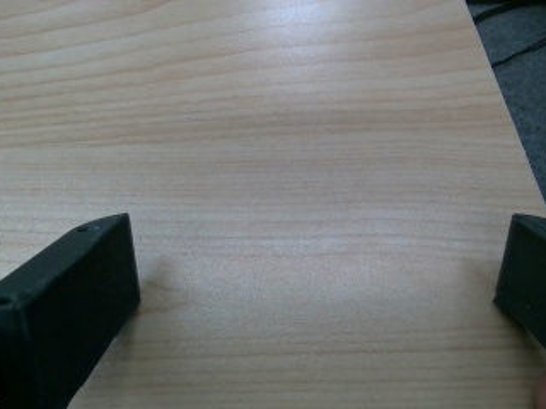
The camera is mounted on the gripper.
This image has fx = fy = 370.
[INFO] the spot at (159, 145) distance from the table at pixel (267, 128): 3 cm
[INFO] the spot at (432, 142) distance from the spot at (340, 241): 5 cm
[INFO] the spot at (255, 205) distance from the spot at (96, 203): 5 cm
[INFO] the spot at (540, 91) distance from the spot at (336, 196): 118 cm
[INFO] the spot at (540, 91) depth (from camera): 99 cm
[INFO] the table at pixel (267, 128) depth: 12 cm
[INFO] the spot at (340, 241) distance from viewpoint: 10 cm
[INFO] distance camera to the spot at (432, 142): 12 cm
